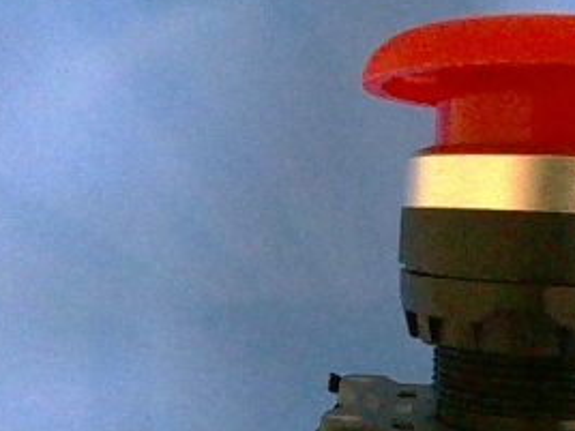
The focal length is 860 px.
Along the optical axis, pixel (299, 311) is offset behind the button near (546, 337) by 13.3 centimeters.
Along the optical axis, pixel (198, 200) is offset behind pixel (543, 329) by 14.3 centimeters.
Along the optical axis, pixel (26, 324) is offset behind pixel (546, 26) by 13.9 centimeters.
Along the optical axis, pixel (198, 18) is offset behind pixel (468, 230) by 14.9 centimeters.
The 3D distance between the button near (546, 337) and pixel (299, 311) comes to 13.5 centimeters.
